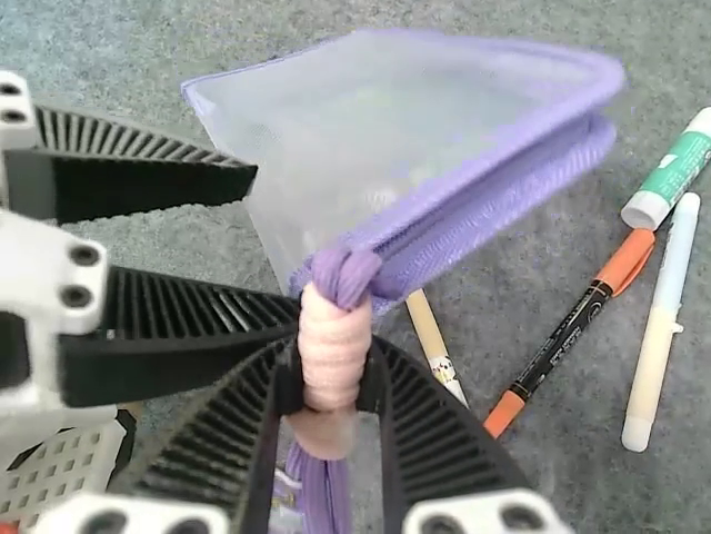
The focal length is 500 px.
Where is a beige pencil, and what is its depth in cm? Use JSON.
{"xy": [436, 346], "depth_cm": 25.7}
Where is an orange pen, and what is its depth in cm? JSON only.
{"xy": [572, 335], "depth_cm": 25.7}
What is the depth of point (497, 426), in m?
0.246
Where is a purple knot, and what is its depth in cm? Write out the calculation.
Position in the image: (346, 277)
Edge pixels: (311, 262), (369, 284)
Apparent size = sqrt((369 - 311)^2 + (284 - 262)^2) = 62 px
Real size ≈ 1.4 cm
Depth = focal length * real size / apparent size = 500 * 1.4 / 62 = 11.3 cm
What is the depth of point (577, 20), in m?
0.330
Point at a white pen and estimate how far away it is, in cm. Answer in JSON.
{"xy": [661, 323], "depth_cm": 25.6}
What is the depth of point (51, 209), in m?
0.134
